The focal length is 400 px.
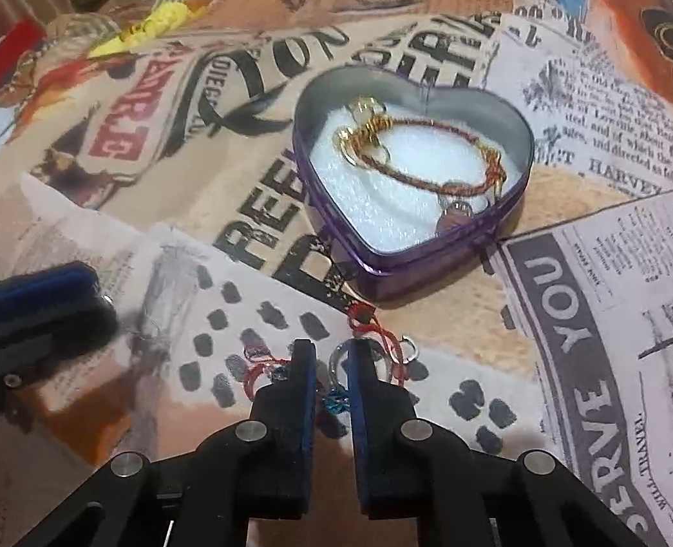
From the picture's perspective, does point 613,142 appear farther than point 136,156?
No

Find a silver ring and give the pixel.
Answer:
[333, 368]

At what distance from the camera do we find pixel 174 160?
20.0cm

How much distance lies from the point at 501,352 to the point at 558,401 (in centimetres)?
2.8

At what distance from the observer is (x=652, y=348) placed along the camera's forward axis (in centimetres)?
12.0

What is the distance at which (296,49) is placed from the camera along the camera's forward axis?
0.258 m

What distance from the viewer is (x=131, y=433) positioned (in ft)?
0.376

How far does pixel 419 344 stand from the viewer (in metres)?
0.138

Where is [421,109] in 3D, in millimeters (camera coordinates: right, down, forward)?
(39, -74, 166)

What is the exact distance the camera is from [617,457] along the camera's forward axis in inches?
4.12

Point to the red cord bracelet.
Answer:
(369, 330)

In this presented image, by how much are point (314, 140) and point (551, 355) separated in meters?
0.123

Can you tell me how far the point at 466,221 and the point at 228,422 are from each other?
0.339 feet

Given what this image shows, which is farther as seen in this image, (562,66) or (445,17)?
(445,17)

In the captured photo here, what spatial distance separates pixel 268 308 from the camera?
5.69 inches

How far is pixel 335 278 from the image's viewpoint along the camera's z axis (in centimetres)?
15.4

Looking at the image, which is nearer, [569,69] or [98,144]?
[569,69]

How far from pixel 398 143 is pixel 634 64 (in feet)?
1.365

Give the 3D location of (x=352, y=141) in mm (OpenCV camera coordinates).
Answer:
(7, -53, 155)
